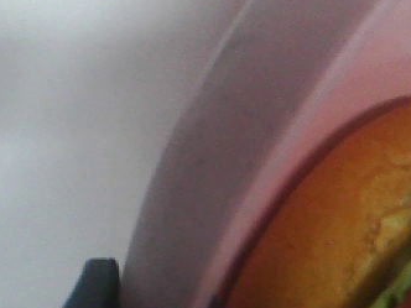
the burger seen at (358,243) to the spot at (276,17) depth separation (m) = 0.022
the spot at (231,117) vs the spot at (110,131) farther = spot at (110,131)
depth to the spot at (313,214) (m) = 0.107
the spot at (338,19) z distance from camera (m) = 0.073
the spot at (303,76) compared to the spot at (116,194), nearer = spot at (303,76)
